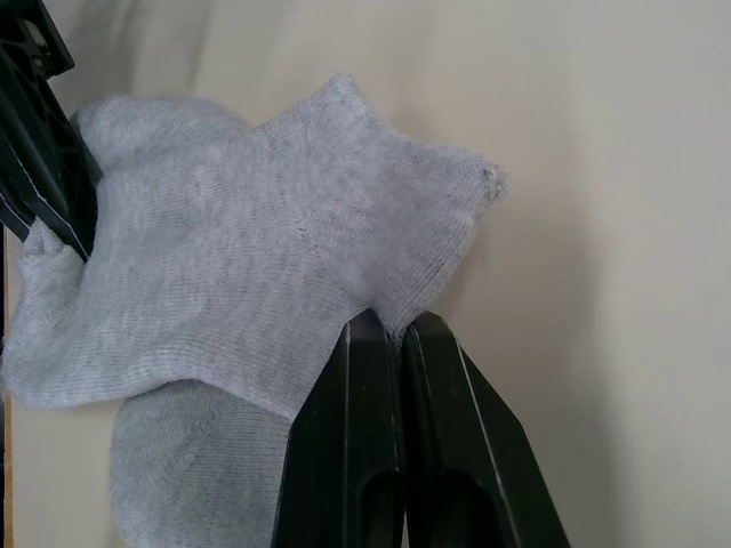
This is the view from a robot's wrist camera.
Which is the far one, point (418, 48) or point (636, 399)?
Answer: point (418, 48)
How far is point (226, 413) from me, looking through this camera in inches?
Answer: I'd say 4.0 in.
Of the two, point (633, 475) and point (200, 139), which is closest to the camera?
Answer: Point (633, 475) is the nearer one.
